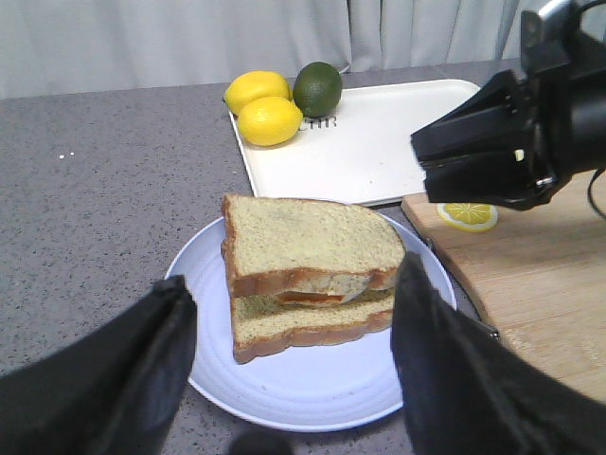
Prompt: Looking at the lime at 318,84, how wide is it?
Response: approx. 6.3 cm

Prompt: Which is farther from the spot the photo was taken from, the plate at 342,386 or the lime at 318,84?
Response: the lime

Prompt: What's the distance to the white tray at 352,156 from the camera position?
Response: approx. 56.6 cm

